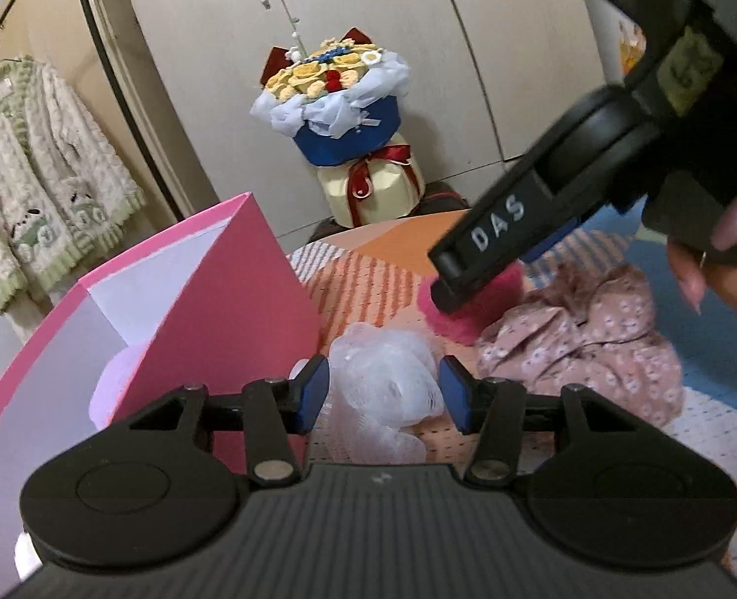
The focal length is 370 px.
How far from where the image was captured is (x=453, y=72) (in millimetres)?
698

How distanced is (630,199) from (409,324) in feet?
0.53

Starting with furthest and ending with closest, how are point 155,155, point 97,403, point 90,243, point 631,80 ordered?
point 155,155
point 90,243
point 97,403
point 631,80

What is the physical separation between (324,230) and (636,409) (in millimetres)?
743

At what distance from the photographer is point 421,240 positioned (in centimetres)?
34.1

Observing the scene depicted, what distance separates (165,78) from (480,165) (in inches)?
31.95

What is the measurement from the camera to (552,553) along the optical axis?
4.0cm

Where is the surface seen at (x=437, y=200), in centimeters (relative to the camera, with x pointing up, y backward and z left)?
(19.7, -71.3, -13.9)

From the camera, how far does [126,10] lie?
2.254 ft

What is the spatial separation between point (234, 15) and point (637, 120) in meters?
0.88

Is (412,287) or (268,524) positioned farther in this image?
(412,287)

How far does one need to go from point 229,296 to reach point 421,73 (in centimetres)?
75.5

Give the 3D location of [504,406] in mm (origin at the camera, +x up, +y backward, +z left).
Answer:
(-27, -85, -33)

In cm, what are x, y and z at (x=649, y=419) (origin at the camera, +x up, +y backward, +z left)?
(-5.2, -11.4, -11.5)

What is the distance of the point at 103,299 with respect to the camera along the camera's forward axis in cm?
27.0

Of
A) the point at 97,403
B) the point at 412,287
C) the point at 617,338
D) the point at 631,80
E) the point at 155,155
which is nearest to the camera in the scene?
the point at 631,80

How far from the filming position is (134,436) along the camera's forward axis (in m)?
0.06

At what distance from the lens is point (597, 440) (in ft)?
0.20

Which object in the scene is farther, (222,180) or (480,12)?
(222,180)

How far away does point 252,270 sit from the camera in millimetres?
190

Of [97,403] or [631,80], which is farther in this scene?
[97,403]

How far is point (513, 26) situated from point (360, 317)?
2.590 ft

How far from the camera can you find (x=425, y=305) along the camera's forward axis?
0.21 meters
